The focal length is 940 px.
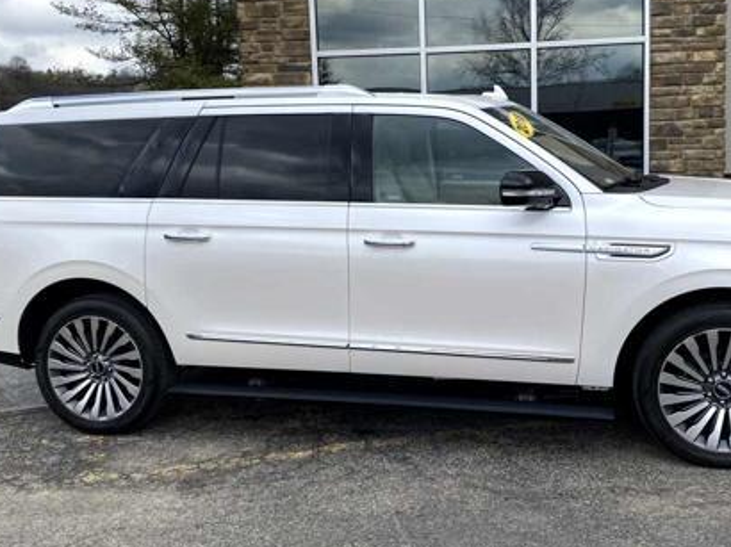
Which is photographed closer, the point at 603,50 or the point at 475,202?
the point at 475,202

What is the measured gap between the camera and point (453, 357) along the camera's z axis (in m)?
4.78

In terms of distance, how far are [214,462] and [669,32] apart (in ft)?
19.8

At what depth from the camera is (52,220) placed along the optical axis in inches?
211

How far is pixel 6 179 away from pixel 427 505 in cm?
313

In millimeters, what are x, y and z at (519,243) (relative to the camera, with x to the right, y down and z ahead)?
(764, -150, 4612)

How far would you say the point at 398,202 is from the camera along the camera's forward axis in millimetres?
4863

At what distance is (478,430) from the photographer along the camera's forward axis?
533 centimetres

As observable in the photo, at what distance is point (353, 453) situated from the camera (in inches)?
199

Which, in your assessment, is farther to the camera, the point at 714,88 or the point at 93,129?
the point at 714,88

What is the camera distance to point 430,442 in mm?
5162

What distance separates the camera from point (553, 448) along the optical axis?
5007 millimetres

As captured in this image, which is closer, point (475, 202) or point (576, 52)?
point (475, 202)

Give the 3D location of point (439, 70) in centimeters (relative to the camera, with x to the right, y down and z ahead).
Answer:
(73, -200, 916)

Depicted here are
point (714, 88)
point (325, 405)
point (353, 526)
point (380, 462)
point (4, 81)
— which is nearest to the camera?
point (353, 526)

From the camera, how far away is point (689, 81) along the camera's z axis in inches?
338

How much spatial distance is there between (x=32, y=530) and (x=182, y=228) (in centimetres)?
172

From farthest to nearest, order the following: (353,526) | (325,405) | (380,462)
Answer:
(325,405)
(380,462)
(353,526)

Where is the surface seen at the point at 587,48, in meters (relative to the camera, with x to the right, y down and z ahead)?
(2.12, -2.15, 8.85)

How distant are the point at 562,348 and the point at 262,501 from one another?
163 cm

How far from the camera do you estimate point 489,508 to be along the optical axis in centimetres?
425

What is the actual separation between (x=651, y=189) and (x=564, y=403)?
123 cm

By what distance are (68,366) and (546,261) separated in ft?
9.19
